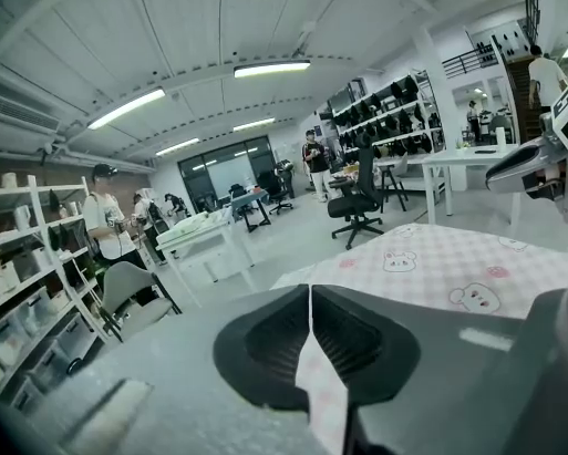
Calculate the distance from the spot at 164,310 to the spot at 433,286. Measure in feet. 4.4 ft
Compare the depth of the spot at 450,200 and the spot at 164,310. Which is farther? The spot at 450,200
Using depth, how far is the spot at 209,62 from the spot at 424,142, in feet? 10.0 ft
What's the camera's distance to the spot at 285,257, in feet? 6.6 ft
which of the spot at 433,286 and the spot at 405,256 does the camera see from farther away The spot at 405,256
